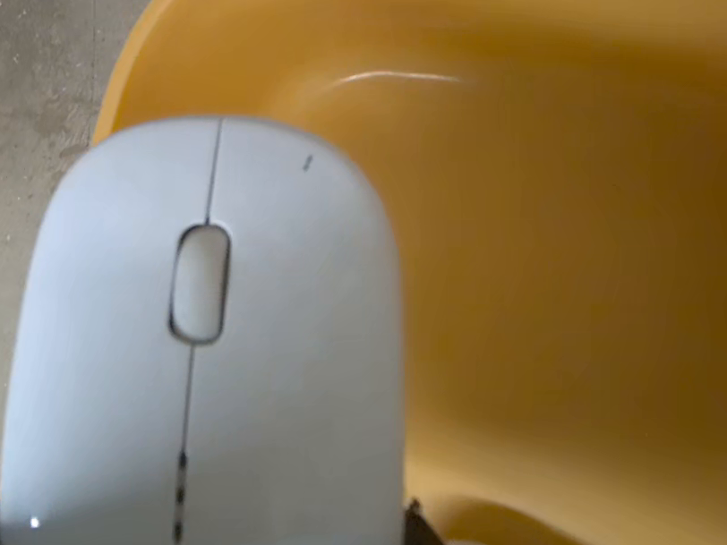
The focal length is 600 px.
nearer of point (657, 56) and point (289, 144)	point (289, 144)
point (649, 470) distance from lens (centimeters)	16.6
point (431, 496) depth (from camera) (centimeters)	17.8
